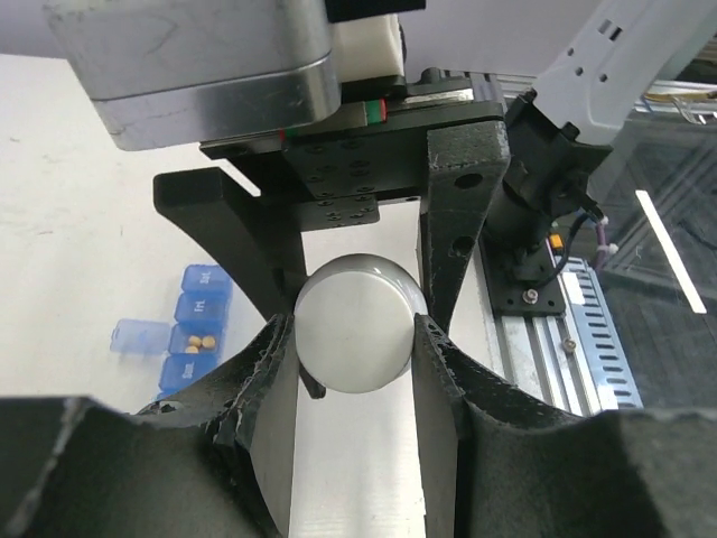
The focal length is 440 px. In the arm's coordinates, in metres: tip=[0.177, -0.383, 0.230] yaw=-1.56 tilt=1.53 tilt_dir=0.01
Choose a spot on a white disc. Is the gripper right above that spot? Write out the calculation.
White disc: at (356, 305)
Spot straight below the gripper: (359, 326)
Gap right in the picture ≈ -0.002 m
Gap up in the picture ≈ -0.001 m
Picture right, in the arm's axes = (cos(yaw), sin(yaw)) = (cos(-1.56), sin(-1.56)) = (0.011, -1.000)
Picture up, in the arm's axes = (-sin(yaw), cos(yaw)) = (1.000, 0.011)
Move = gap right × picture right + gap up × picture up = -0.002 × (0.011, -1.000) + (-0.001) × (1.000, 0.011) = (-0.001, 0.002) m
Target = tip + move = (0.177, -0.383) + (-0.001, 0.002) = (0.176, -0.381) m
Distance to move = √((-0.001)² + 0.002²) = 0.002 m
Lined up (within 0.02 m)? 0.002 < 0.02, so yes
